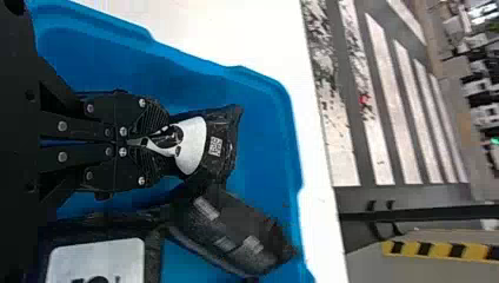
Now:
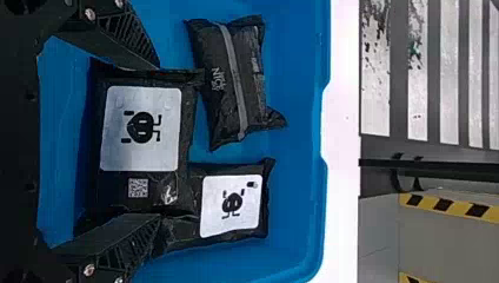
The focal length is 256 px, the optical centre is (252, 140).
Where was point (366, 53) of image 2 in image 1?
[325, 111]
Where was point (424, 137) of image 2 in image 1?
[390, 181]
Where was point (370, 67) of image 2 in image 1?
[330, 123]
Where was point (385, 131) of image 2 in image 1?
[355, 180]
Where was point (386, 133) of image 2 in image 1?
[356, 183]
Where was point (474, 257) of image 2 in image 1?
out of view
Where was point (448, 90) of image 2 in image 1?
[401, 134]
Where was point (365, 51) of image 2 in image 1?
[323, 109]
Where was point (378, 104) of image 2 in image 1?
[343, 155]
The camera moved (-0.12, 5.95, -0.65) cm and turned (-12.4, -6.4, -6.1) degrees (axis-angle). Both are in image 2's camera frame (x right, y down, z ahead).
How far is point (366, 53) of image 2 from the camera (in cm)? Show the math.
Same point in image 1: (325, 111)
Lens distortion: small
With the camera's turn undone = (325, 111) rotated by (12.4, 6.4, 6.1) degrees = (368, 61)
Disparity in y = 61 - 53 = 8 px, too small to triangulate
Depth by eye ≈ 185.8 cm
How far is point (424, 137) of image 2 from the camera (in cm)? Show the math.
Same point in image 1: (390, 181)
Lens distortion: small
With the camera's turn undone = (390, 181) rotated by (12.4, 6.4, 6.1) degrees = (424, 143)
Disparity in y = 143 - 137 = 6 px, too small to triangulate
Depth by eye ≈ 242.2 cm
